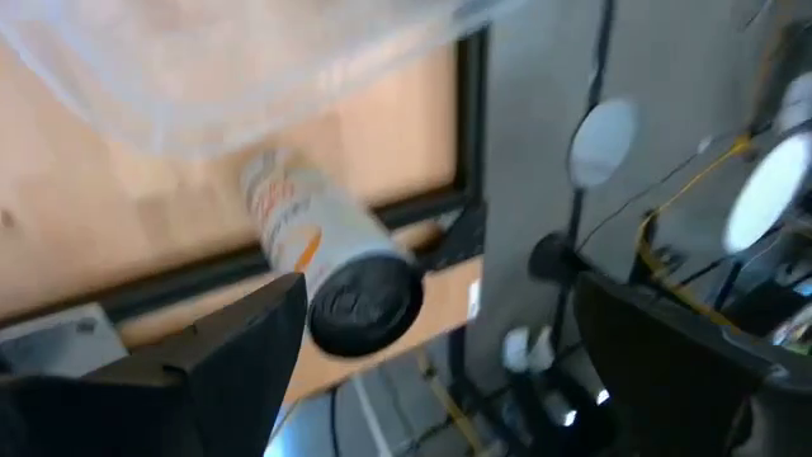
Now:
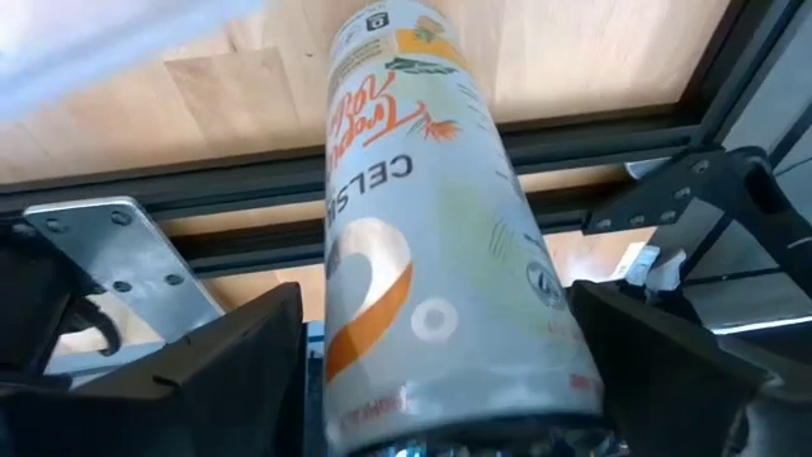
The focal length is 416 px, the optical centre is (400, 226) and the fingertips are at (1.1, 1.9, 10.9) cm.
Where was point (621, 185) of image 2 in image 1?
[443, 236]
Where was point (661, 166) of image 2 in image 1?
[459, 217]
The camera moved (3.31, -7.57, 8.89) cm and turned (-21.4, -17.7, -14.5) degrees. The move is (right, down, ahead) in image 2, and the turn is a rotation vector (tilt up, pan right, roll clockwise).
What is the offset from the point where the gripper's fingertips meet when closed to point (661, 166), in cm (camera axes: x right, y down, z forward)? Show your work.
In image 1: (459, 217)
Lens distortion: small
Without the rotation = (459, 217) rotated by (21.4, 17.7, 14.5) degrees = (635, 81)
Disparity in y = 81 - 166 = -85 px
Pixels from centre = 81 - 226 = -145 px
Depth = (focal length * move down - pixels from centre * move ahead) / disparity = (416 * (-7.57) - (-145) * 8.89) / (-85) = (-3149.12 - (-1289.05)) / (-85) = -1860.07 / (-85) = 21.9 cm
Right of the camera ~ 13.9 cm
Down from the camera ~ -3.2 cm
Offset = (right, down, depth) - fingertips = (13.9, -3.2, 21.9) - (1.1, 1.9, 10.9) = (12.8, -5.1, 11.0) cm
Would the fingertips close on that exact spot? no
